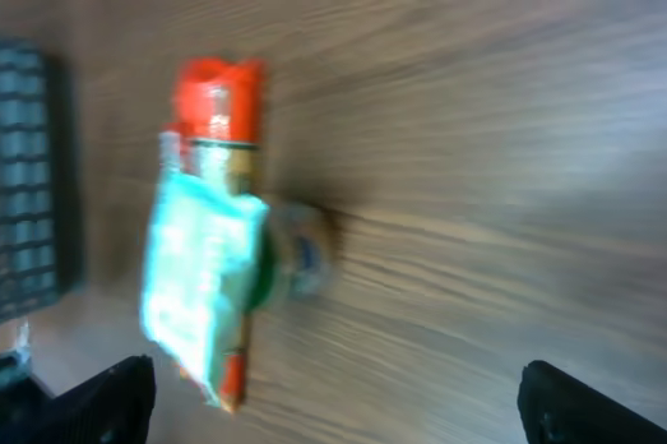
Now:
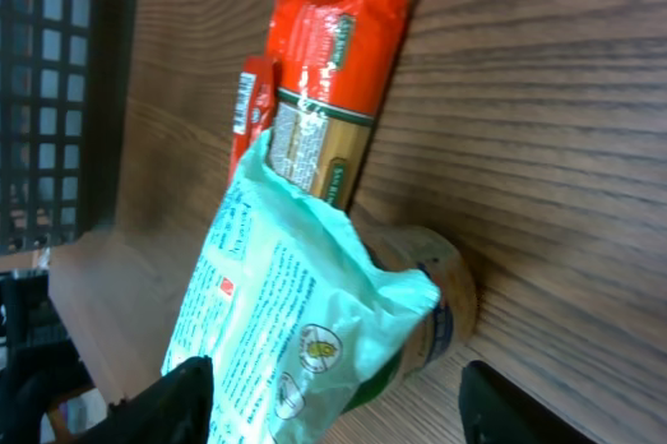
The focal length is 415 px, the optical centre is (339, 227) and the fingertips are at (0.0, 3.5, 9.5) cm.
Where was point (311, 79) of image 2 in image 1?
[208, 126]
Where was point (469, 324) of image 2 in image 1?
[331, 251]
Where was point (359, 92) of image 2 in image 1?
[242, 129]
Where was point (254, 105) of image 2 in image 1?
[175, 150]
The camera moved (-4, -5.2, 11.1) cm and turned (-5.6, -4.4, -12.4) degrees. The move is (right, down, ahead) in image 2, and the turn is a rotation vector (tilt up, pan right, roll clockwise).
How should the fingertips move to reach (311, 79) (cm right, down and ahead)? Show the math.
In image 1: (208, 126)
Lens distortion: small
Corrected for the turn = (208, 126) rotated by (5.6, 4.4, 12.4) degrees = (268, 61)
Shift in x = 268 - 311 = -43 px
Pixels from centre = 268 - 339 = -71 px
Depth = (focal length · move right - pixels from centre · move ahead) / shift = (415 · (-4) - (-71) · 11.1) / (-43) = (-1660 - (-788.1)) / (-43) = -871.9 / (-43) = 20.3 cm
Right of the camera = (x - centre x) · depth / focal length = (311 - 339) · 20.3 / 415 = -1.4 cm
Down from the camera = (y - centre y) · depth / focal length = (79 - 227) · 20.3 / 415 = -7.2 cm
Offset = (right, down, depth) - fingertips = (-1.4, -7.2, 20.3) - (0.0, 3.5, 9.5) = (-1.4, -10.7, 10.8) cm
Would the fingertips close on that exact spot? no
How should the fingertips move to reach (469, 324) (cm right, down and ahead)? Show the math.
In image 1: (331, 251)
Lens distortion: small
Corrected for the turn = (331, 251) rotated by (5.6, 4.4, 12.4) degrees = (362, 212)
Shift in y = 212 - 324 = -112 px
Pixels from centre = 212 - 227 = -15 px
Depth = (focal length · move down - pixels from centre · move ahead) / shift = (415 · (-5.2) - (-15) · 11.1) / (-112) = (-2158 - (-166.5)) / (-112) = -1991.5 / (-112) = 17.8 cm
Right of the camera = (x - centre x) · depth / focal length = (469 - 339) · 17.8 / 415 = 5.6 cm
Down from the camera = (y - centre y) · depth / focal length = (324 - 227) · 17.8 / 415 = 4.2 cm
Offset = (right, down, depth) - fingertips = (5.6, 4.2, 17.8) - (0.0, 3.5, 9.5) = (5.6, 0.7, 8.3) cm
Would the fingertips close on that exact spot? no
